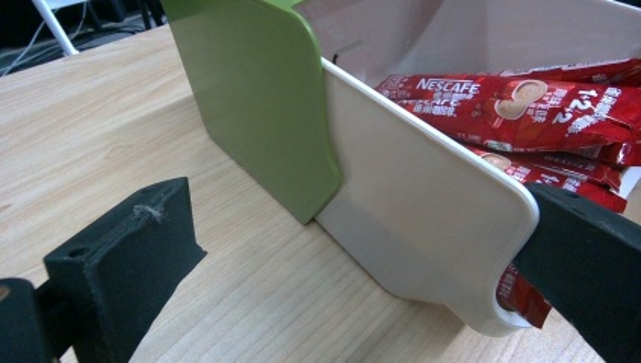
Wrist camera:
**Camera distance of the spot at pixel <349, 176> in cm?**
13.7

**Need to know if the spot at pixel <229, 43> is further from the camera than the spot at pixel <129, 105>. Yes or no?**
No

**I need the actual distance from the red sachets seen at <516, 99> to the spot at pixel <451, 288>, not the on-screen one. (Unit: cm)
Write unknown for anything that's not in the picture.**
9.9

